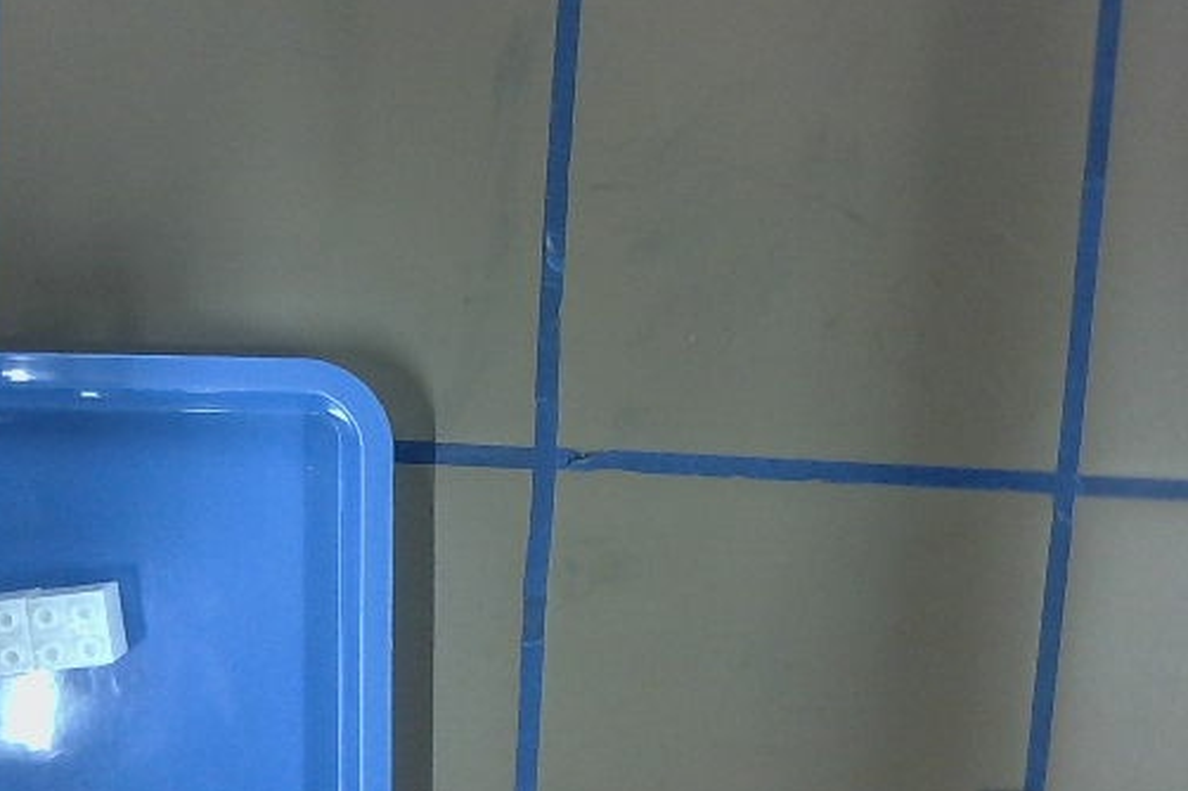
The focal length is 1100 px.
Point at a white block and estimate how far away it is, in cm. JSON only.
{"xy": [39, 628], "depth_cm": 46.1}
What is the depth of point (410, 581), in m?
0.488
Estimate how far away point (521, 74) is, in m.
0.469
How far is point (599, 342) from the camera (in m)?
0.482
